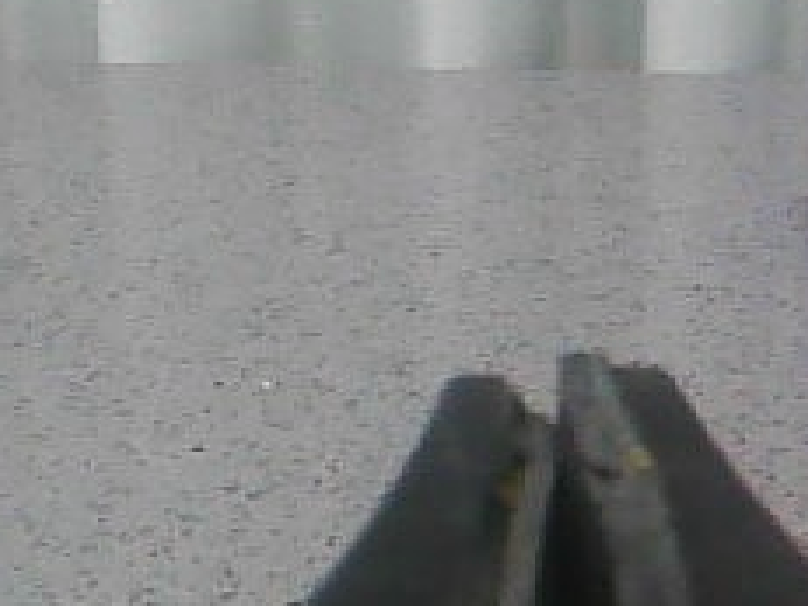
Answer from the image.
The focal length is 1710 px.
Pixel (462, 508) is 0.127m above the table.
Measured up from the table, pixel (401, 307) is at 0.000m.
